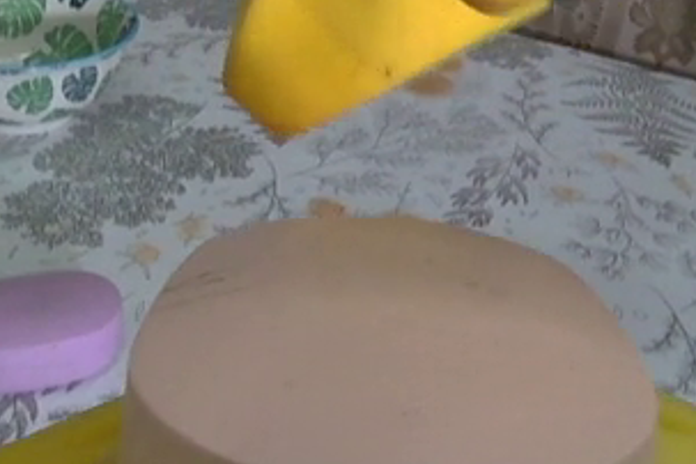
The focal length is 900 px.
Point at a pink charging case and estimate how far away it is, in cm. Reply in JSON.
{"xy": [35, 331], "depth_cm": 30.4}
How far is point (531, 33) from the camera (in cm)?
75.5
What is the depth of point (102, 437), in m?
0.077
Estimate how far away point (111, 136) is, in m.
0.477
